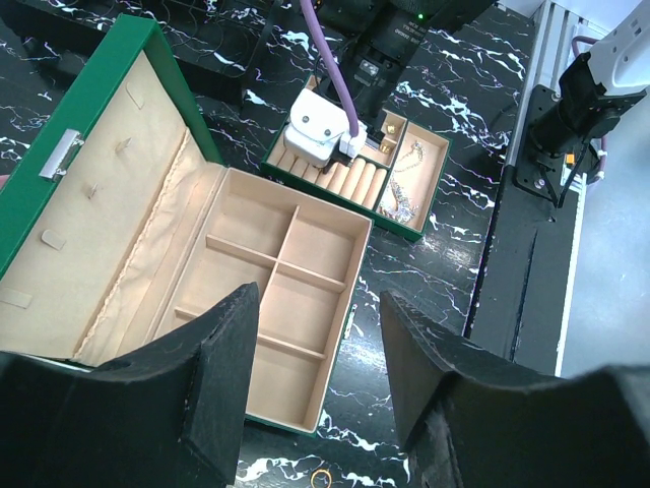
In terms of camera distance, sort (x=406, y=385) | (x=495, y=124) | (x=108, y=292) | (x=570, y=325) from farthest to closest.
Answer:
(x=495, y=124), (x=570, y=325), (x=108, y=292), (x=406, y=385)

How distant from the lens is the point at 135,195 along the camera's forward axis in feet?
1.047

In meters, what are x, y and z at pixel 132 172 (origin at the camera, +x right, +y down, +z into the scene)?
(-0.152, -0.059, 0.308)

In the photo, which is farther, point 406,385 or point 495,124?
point 495,124

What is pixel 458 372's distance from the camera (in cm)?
7.1

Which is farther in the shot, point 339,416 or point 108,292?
point 339,416

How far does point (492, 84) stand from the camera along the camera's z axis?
0.623 metres

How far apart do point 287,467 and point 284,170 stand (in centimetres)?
32.4

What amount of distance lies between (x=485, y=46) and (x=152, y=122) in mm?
569

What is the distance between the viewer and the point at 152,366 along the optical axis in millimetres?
73

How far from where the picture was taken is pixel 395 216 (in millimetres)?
496

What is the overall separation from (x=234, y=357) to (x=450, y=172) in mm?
506

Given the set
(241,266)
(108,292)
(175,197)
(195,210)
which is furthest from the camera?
(241,266)

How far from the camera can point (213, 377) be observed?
0.295ft

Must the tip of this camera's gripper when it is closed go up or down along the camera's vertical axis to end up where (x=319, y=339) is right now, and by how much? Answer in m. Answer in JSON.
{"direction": "down", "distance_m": 0.082}

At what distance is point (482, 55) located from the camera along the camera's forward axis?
0.639m

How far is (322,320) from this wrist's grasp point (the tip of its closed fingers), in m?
0.303

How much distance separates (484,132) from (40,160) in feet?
1.827

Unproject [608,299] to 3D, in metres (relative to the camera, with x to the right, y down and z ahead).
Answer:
(0.391, 0.071, 0.542)

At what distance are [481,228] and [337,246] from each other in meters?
0.208

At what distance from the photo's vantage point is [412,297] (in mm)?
483

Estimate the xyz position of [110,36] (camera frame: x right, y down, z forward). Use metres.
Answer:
(-0.142, -0.139, 0.257)

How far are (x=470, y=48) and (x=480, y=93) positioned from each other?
8.7 cm

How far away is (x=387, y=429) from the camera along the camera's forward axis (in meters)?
0.430

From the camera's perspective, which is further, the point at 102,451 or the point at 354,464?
the point at 354,464

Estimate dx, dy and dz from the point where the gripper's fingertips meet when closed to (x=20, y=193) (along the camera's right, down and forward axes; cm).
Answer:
(-16.3, -4.8, 6.2)

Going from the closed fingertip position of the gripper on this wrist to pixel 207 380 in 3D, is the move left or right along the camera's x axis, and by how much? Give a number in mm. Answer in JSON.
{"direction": "left", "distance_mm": 24}
